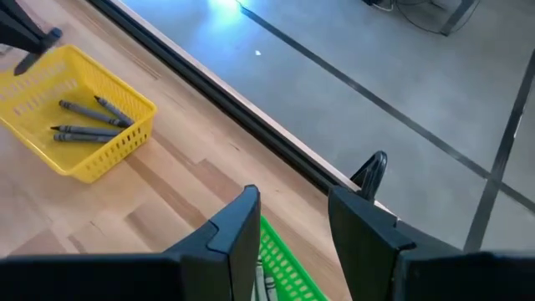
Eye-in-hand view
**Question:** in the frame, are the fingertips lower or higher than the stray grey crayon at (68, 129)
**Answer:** lower

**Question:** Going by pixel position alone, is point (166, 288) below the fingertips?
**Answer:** yes

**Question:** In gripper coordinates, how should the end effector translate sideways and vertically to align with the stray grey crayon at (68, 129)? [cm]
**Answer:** 25.6 centimeters left; 3.3 centimeters down

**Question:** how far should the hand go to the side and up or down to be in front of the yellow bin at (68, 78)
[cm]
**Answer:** 27.3 centimeters left; 2.2 centimeters up

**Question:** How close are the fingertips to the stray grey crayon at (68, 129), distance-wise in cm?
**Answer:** 33.4 centimeters

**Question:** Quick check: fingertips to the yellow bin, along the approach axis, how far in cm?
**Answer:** 25.7 centimeters

